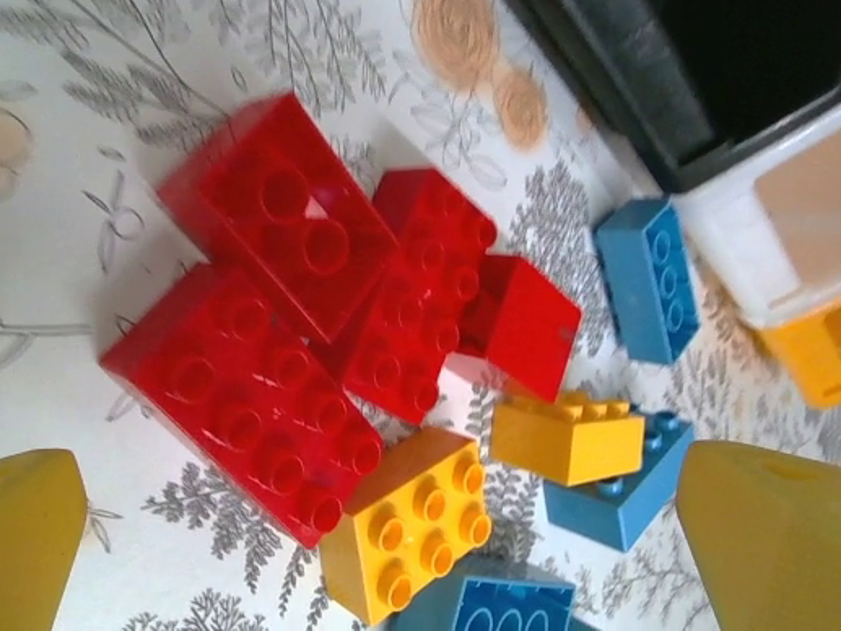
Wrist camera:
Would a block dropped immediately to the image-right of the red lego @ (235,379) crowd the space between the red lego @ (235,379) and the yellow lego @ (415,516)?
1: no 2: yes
2
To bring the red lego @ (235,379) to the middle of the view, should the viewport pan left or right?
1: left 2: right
1
